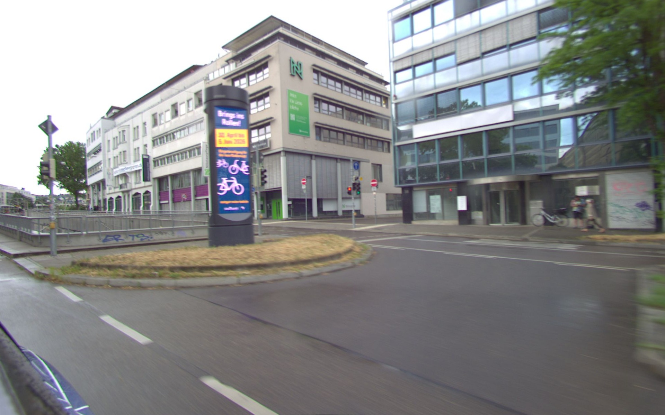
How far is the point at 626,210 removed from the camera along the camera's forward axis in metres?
17.7

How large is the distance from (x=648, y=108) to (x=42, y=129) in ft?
68.6

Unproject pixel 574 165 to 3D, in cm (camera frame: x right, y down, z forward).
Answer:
(1345, -219, 1883)

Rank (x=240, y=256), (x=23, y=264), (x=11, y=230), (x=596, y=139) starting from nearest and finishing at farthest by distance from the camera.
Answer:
(x=240, y=256), (x=23, y=264), (x=11, y=230), (x=596, y=139)

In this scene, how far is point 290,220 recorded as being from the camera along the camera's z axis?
117 feet

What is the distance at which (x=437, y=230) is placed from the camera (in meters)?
20.8

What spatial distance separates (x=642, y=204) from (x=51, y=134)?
25419 millimetres

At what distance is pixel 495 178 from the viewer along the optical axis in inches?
806

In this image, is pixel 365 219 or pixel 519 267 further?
pixel 365 219

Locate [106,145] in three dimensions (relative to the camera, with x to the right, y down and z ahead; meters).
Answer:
(-41.78, -11.24, 65.38)

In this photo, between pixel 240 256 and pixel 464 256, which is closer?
pixel 240 256

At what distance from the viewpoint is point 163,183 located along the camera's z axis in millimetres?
52425

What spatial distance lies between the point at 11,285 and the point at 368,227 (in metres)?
20.3

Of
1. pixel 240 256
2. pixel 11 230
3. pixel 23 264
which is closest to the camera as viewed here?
pixel 240 256

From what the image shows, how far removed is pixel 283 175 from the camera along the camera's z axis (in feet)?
110

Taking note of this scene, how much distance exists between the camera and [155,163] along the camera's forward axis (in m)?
51.7

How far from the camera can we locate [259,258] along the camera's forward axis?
8.44 metres

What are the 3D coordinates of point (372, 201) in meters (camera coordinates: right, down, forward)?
(5.77, -0.60, 44.31)

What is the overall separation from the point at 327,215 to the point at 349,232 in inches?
637

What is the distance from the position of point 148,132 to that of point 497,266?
184 feet

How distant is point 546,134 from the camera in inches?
777

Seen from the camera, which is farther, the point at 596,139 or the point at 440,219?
the point at 440,219

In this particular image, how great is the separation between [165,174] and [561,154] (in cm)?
4743
